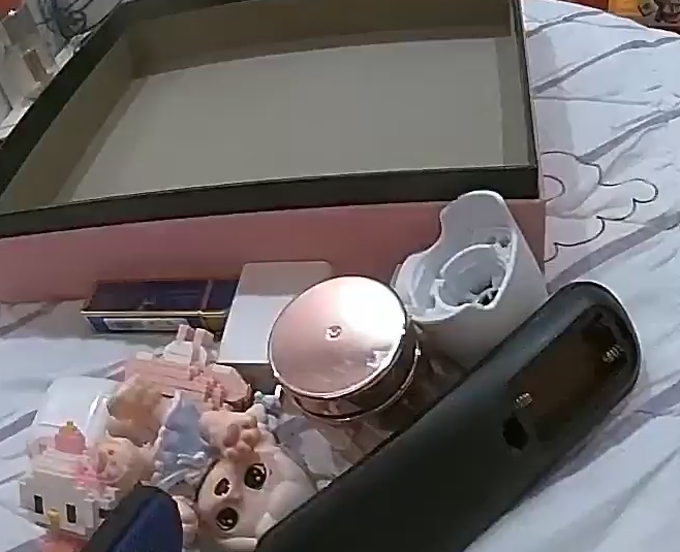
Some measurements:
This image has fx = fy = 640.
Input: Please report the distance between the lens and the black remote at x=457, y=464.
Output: ~17.9 centimeters.
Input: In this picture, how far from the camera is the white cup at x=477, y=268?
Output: ~22.5 centimeters.
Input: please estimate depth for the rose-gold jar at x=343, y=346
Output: ~18.8 centimeters.
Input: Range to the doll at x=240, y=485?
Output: ~18.4 centimeters.
